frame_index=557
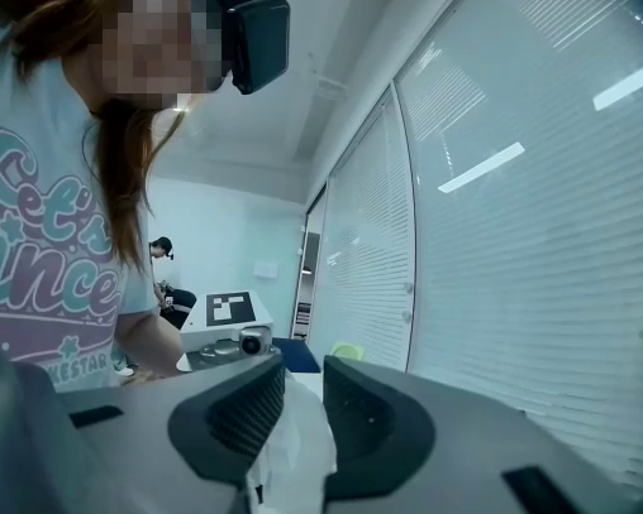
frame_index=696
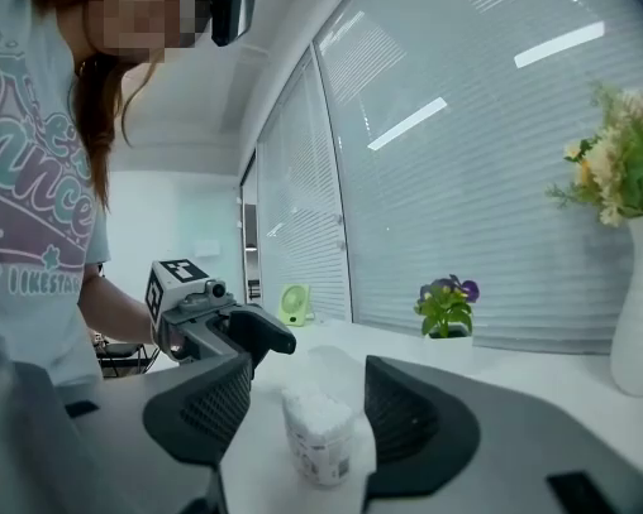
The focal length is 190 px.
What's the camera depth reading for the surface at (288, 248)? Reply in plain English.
The range from the camera to the surface at (288, 248) is 1.11 m.
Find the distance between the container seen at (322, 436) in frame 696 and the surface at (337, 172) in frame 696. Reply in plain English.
From the container seen at (322, 436) in frame 696 to the surface at (337, 172) in frame 696 it is 0.75 m.
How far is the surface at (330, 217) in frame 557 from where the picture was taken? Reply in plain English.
The surface at (330, 217) in frame 557 lies at roughly 1.58 m from the camera.
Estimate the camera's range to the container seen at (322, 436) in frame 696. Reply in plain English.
Seen from the camera, the container seen at (322, 436) in frame 696 lies at a depth of 0.10 m.
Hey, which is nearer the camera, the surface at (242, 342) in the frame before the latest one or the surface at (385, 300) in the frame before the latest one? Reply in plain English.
When the surface at (242, 342) in the frame before the latest one and the surface at (385, 300) in the frame before the latest one are compared by distance to the camera, the closer is the surface at (242, 342) in the frame before the latest one.
